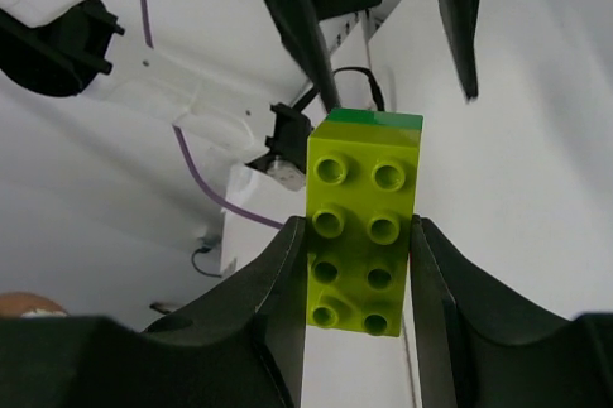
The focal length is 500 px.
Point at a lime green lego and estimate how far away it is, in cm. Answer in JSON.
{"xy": [363, 158], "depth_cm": 13.5}
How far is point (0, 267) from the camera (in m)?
1.441
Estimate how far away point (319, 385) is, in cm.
8.8
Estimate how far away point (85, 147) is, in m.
1.136
